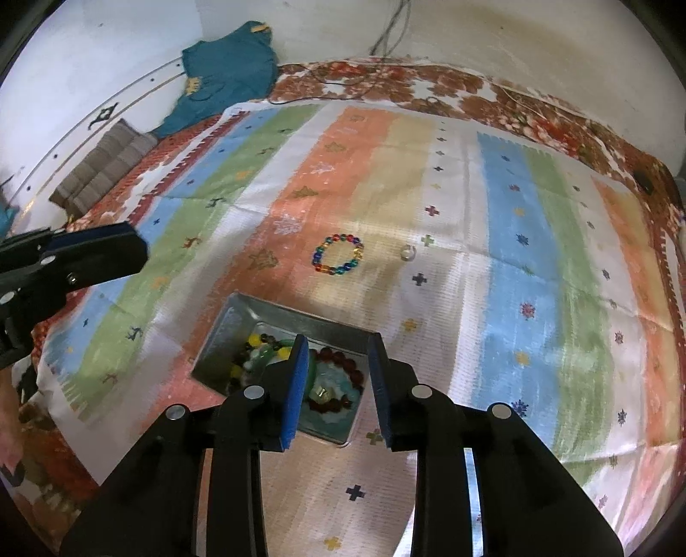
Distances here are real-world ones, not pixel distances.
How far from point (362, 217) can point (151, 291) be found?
12.52 inches

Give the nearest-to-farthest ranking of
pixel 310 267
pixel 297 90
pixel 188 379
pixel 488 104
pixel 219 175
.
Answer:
1. pixel 188 379
2. pixel 310 267
3. pixel 219 175
4. pixel 488 104
5. pixel 297 90

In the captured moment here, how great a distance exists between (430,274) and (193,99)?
3.026ft

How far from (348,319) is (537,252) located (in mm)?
279

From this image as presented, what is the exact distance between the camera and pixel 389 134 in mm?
470

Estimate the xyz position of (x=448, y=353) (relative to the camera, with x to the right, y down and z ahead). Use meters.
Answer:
(0.105, 0.072, 0.239)

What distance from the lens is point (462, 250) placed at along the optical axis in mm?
303

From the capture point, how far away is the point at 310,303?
0.952 ft

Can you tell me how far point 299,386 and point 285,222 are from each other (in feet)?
0.985

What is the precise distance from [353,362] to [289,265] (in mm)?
144

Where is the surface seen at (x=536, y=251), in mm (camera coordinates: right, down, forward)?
(273, -41, 297)

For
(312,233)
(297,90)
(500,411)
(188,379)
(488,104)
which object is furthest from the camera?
(297,90)

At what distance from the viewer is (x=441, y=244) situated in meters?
0.310

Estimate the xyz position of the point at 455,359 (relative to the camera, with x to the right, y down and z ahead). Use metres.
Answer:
(0.111, 0.078, 0.235)

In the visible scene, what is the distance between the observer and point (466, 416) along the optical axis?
6.8 centimetres

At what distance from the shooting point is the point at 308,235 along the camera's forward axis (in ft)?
1.123

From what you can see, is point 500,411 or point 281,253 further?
point 281,253

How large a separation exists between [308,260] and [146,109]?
1011mm

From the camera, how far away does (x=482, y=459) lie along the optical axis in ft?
0.173

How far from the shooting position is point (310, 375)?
0.242 m

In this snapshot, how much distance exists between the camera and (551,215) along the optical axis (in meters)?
0.334

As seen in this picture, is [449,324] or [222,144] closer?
[449,324]

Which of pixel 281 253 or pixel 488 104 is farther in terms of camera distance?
pixel 488 104
